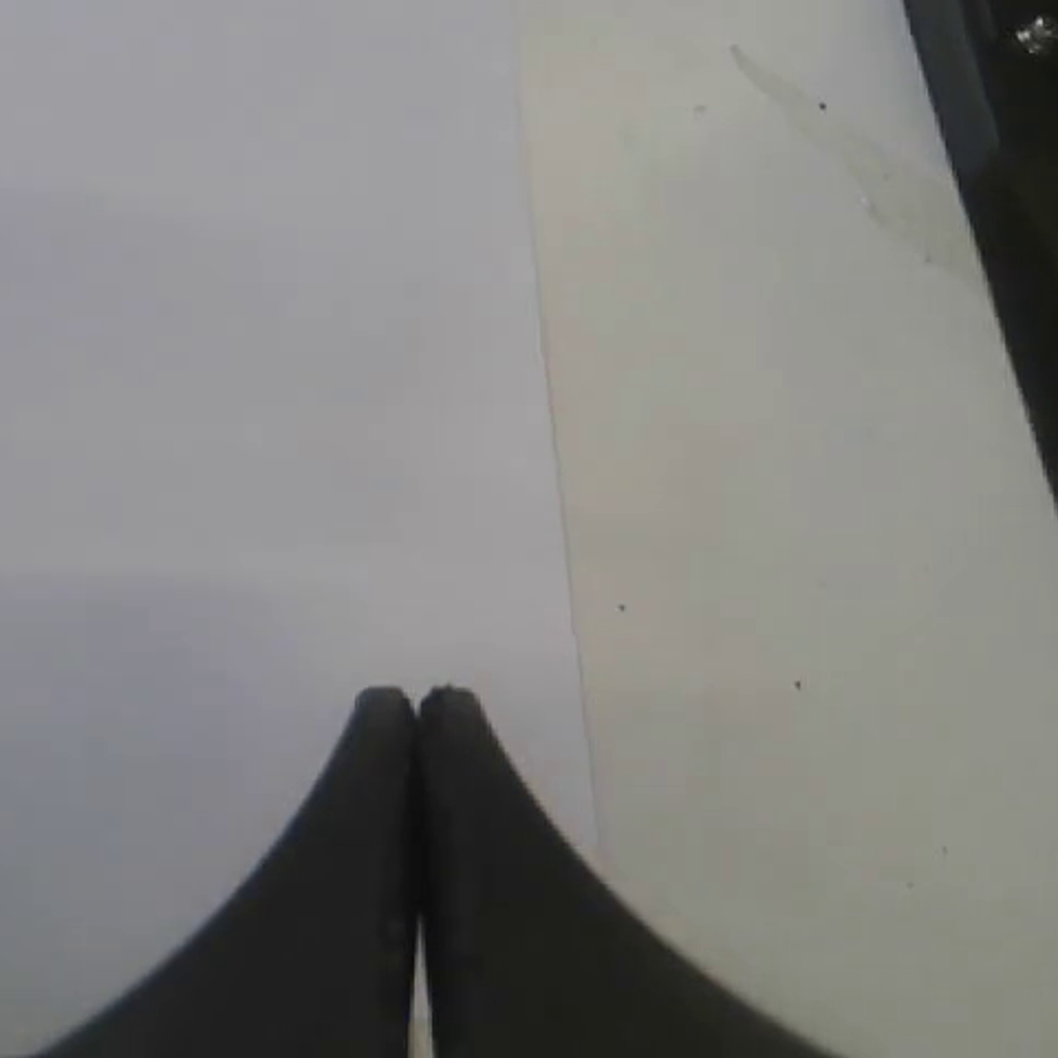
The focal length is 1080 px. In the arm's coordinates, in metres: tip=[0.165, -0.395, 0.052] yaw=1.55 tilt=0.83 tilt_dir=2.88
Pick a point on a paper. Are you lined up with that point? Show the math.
Paper: at (98, 397)
Spot straight below the gripper: (361, 808)
Error right in the picture: about -0.040 m
Error up in the picture: about 0.055 m
Picture right, in the arm's axes = (cos(yaw), sin(yaw)) = (cos(1.55), sin(1.55)) = (0.021, 1.000)
Picture up, in the arm's axes = (-sin(yaw), cos(yaw)) = (-1.000, 0.021)
Move = error right * picture right + error up * picture up = -0.040 * (0.021, 1.000) + 0.055 * (-1.000, 0.021) = (-0.056, -0.039) m
Goal = tip + move = (0.165, -0.395) + (-0.056, -0.039) = (0.109, -0.434) m
Length of the move = sqrt((-0.056)^2 + (-0.039)^2) = 0.068 m
Lined up (within 0.02 m)? 0.068 >= 0.02, so no
